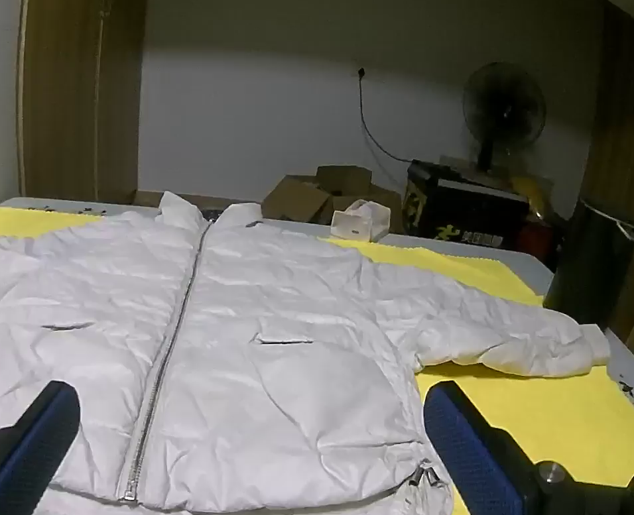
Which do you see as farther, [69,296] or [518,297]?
[518,297]

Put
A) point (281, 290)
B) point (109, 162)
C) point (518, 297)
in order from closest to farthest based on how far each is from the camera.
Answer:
point (281, 290)
point (518, 297)
point (109, 162)

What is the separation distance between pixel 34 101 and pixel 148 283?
0.86m

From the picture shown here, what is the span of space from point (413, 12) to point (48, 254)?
2.06 m

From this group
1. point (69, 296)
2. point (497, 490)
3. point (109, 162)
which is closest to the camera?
point (497, 490)

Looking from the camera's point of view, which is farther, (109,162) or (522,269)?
(109,162)

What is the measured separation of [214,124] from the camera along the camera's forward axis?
6.642ft

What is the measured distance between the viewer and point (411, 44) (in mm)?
1915

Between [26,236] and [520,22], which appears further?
[520,22]

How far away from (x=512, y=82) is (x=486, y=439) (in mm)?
2042

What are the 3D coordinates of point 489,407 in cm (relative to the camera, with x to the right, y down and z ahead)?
(21.5, 17.8, 44.3)

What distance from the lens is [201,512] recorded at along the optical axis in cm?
25.9

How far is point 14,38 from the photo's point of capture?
75.3cm

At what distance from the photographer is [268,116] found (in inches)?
79.99

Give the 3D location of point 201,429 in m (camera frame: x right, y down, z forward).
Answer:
(-0.095, 0.148, 0.319)

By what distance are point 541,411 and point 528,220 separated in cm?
167.8

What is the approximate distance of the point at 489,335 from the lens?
510mm

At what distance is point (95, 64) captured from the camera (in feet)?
4.31

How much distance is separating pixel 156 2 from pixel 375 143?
1.38 m

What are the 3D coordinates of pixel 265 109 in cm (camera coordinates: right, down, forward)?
(-24.9, -76.8, 201.4)

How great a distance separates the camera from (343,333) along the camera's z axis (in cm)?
48.1

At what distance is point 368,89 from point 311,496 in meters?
2.05

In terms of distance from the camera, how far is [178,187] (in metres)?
2.15
